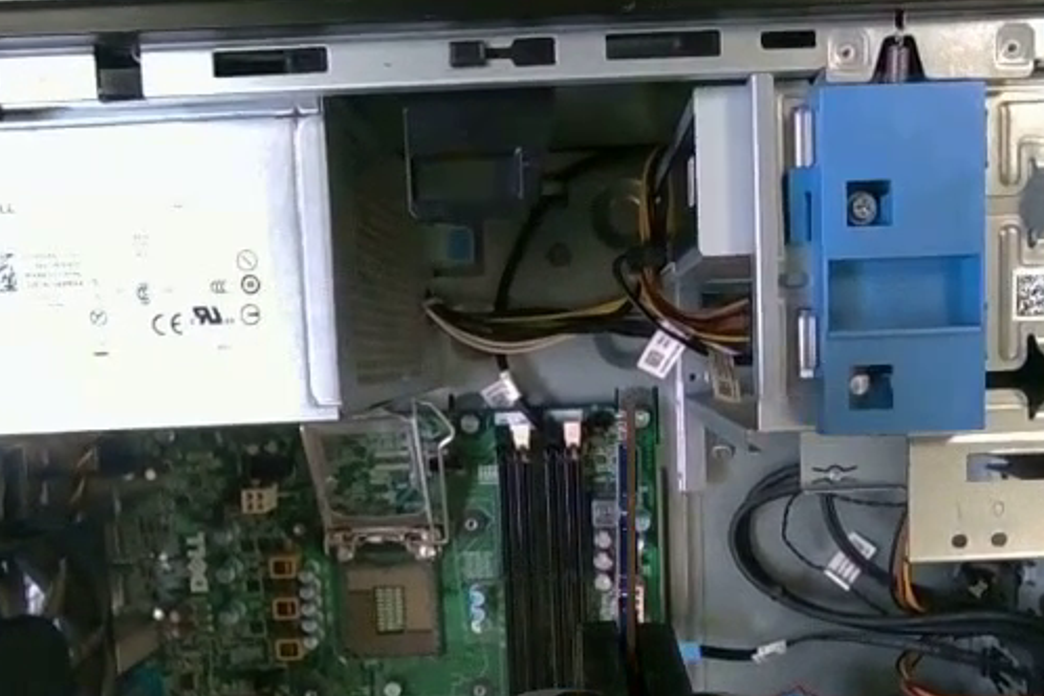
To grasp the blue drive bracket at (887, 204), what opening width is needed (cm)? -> Probably around 4.1cm.
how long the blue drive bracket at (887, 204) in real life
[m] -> It comes to about 0.081m.
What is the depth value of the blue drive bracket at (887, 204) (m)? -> About 0.195m from the camera.
